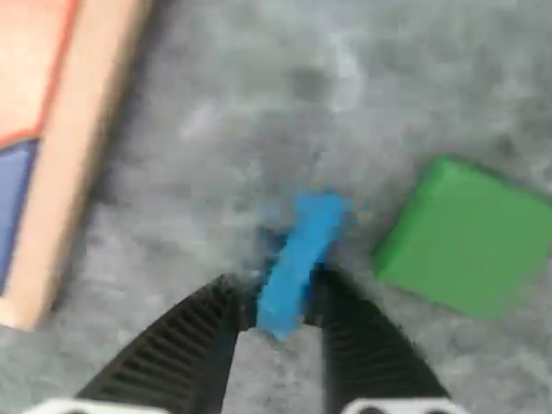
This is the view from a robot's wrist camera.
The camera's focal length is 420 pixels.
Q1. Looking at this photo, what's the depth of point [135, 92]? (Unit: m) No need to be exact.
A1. 0.10 metres.

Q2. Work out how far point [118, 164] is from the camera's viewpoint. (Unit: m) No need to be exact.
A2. 0.11 metres.

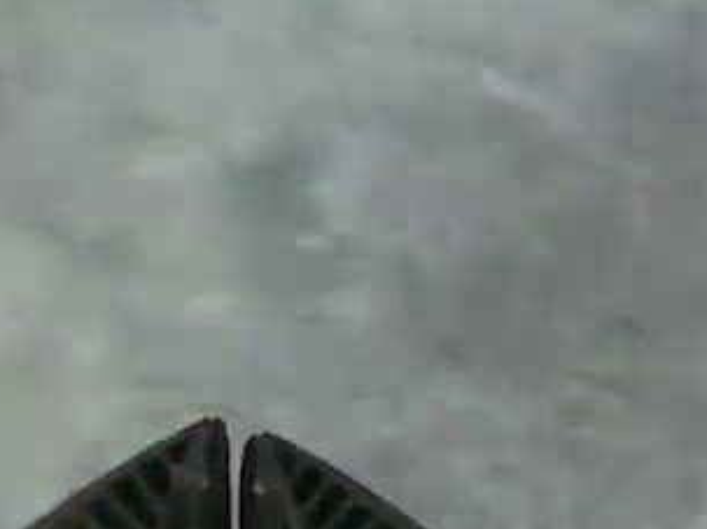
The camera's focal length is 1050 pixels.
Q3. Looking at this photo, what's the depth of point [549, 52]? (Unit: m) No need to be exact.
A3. 0.20 metres.

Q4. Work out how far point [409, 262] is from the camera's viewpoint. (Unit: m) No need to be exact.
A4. 0.20 metres.

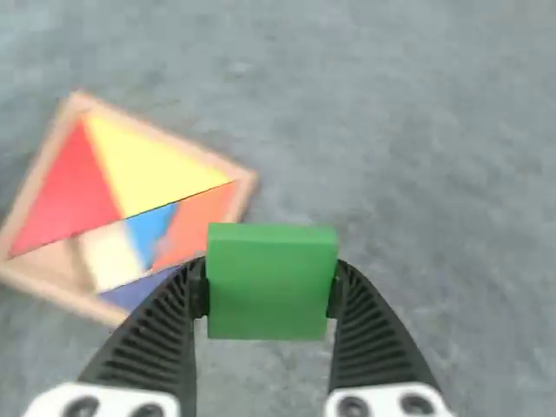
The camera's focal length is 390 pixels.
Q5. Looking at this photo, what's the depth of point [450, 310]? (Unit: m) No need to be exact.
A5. 0.27 metres.

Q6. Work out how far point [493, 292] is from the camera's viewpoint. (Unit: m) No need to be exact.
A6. 0.28 metres.

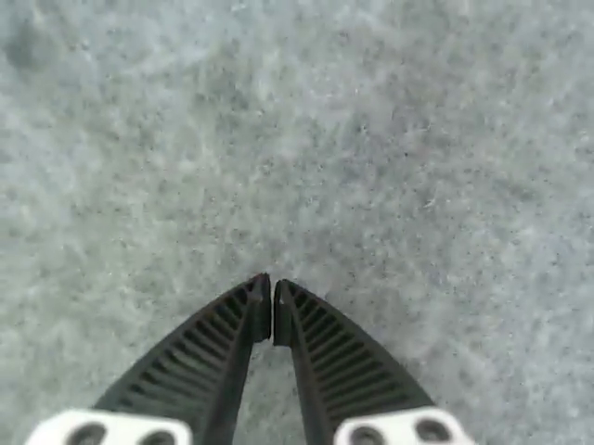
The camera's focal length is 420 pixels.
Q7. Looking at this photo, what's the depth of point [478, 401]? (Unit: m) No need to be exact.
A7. 0.14 metres.

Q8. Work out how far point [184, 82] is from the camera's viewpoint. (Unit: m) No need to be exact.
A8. 0.13 metres.

